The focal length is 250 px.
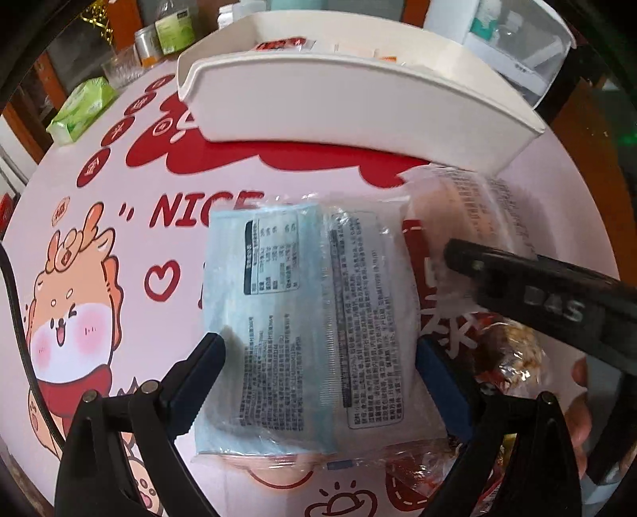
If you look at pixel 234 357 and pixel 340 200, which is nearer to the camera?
pixel 234 357

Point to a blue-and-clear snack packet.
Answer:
(310, 317)

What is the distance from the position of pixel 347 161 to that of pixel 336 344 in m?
0.145

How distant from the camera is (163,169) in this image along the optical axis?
177 mm

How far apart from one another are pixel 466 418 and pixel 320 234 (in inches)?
4.08

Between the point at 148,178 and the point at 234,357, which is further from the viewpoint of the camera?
the point at 148,178

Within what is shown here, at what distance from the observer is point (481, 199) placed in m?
0.126

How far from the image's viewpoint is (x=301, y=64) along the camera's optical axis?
0.369ft

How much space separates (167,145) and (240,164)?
9.8 centimetres

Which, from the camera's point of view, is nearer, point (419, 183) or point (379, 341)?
point (379, 341)

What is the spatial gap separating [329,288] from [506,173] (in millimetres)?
257

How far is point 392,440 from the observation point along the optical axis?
0.095 m

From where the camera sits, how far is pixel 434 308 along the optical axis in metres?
0.144

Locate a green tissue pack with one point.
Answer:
(84, 107)

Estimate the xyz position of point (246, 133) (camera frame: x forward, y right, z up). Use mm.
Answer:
(175, -58, 112)

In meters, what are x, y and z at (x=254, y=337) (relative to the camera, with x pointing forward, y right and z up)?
(0.112, -0.030, -0.033)

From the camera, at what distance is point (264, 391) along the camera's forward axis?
10.1 centimetres

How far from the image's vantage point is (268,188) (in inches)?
6.71

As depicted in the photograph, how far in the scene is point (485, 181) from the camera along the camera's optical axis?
0.134 m
